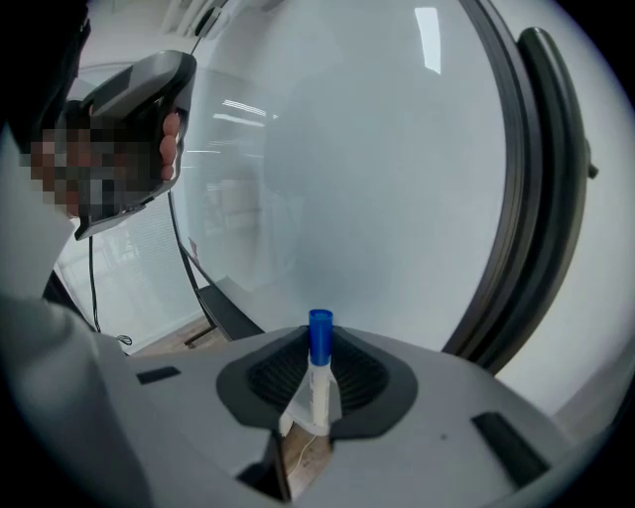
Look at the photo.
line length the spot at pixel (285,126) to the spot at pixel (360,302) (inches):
6.2
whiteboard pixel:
(377,180)
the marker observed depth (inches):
4.2
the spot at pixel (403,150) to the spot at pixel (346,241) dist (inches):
2.7
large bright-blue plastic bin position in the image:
No large bright-blue plastic bin in this image.
